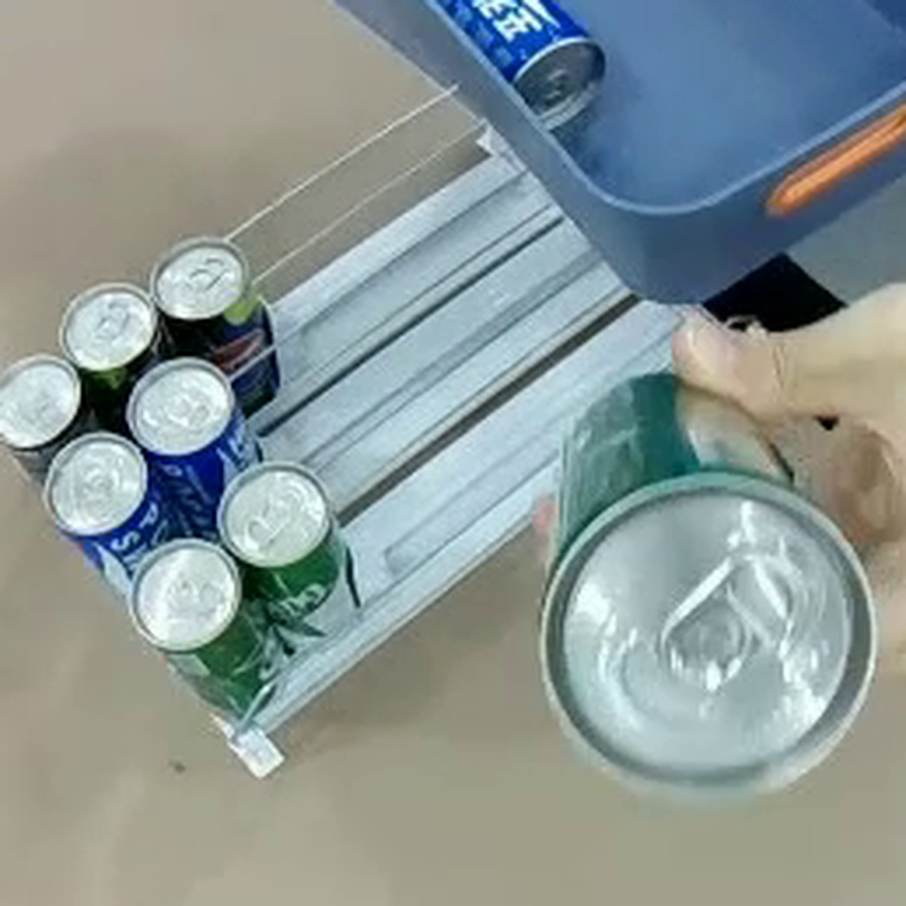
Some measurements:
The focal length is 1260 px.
Is the green can at (197, 617) too wide for gripper fingers that max out at 2 cm? Return a boolean.
True

For reaching the green can at (197, 617), does the blue-and-white can at (190, 425) go up or down in the picture?
Down.

